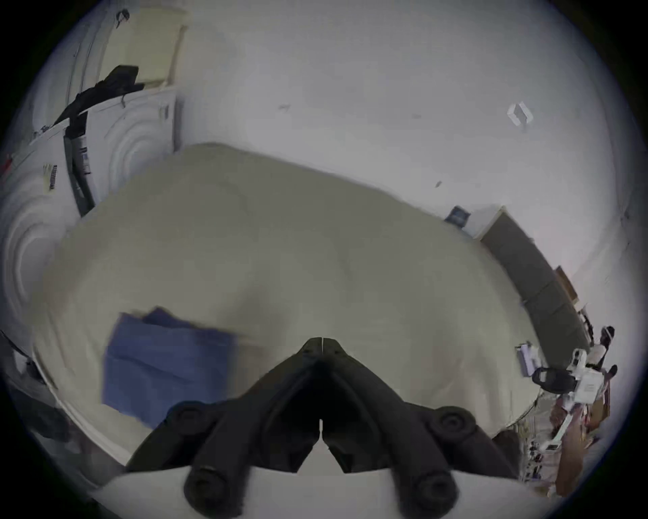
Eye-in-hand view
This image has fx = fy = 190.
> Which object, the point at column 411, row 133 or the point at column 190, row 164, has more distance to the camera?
point at column 411, row 133
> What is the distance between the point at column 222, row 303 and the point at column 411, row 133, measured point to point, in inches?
43.5
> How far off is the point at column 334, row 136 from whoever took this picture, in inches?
33.6
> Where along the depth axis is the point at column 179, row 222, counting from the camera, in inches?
15.7
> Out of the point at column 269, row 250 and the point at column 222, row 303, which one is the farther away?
point at column 269, row 250
